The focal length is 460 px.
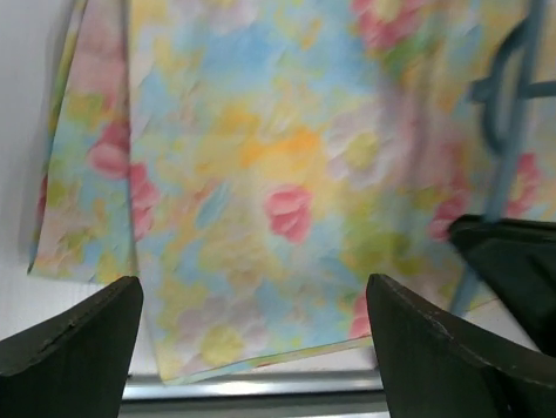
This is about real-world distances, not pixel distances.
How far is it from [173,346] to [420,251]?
157mm

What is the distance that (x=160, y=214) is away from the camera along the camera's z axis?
0.228 meters

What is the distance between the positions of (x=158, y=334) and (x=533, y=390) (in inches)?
7.79

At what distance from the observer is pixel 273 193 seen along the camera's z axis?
250 mm

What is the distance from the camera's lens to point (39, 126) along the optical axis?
0.207 metres

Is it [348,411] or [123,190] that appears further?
[348,411]

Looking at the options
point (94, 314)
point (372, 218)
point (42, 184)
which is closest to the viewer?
point (94, 314)

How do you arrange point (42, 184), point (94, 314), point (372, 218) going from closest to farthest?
point (94, 314) < point (42, 184) < point (372, 218)

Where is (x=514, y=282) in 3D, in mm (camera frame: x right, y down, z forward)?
(114, 35, 226)

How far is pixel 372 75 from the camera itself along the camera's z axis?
25.5 cm

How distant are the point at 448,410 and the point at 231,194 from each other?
0.559 feet

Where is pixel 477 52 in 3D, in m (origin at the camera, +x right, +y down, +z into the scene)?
(0.120, -0.094, 0.284)

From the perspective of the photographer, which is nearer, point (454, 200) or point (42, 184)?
point (42, 184)

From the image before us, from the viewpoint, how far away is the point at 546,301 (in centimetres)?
22.0

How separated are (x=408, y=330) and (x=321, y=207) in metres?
0.155

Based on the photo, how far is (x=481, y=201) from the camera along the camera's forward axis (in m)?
0.300

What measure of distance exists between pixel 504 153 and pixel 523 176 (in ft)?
0.074

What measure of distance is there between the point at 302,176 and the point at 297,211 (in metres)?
0.020

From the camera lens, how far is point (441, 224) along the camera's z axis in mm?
290

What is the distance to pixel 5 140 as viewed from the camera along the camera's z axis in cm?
20.3

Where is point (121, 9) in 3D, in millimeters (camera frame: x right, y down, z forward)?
(-70, -89, 205)

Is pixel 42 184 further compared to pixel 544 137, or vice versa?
pixel 544 137

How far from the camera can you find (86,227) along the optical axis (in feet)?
0.705
